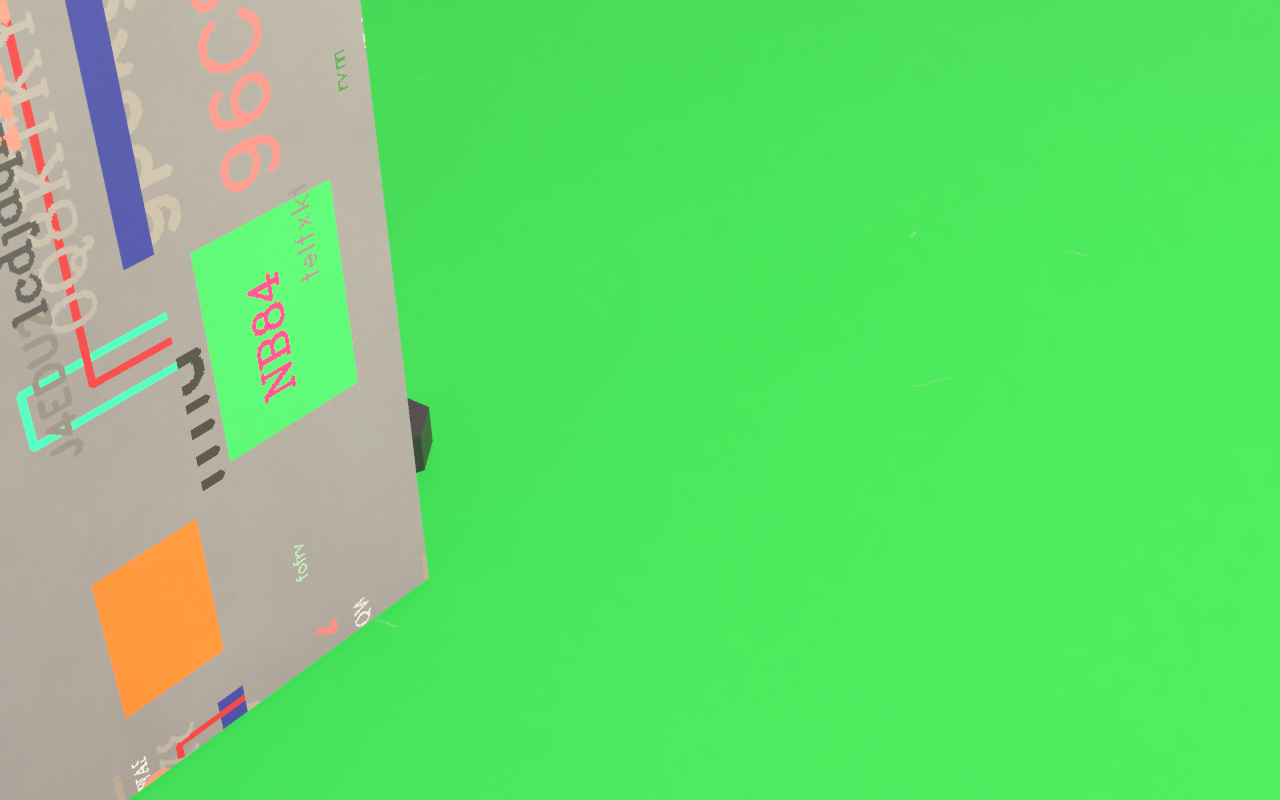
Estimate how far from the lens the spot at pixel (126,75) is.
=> 29.4 centimetres
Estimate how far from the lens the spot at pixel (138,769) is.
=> 35.5 centimetres
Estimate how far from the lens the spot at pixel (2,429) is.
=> 30.0 centimetres
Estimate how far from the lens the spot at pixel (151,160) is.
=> 30.4 centimetres
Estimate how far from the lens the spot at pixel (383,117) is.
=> 57.7 centimetres
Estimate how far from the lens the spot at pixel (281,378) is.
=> 34.6 centimetres
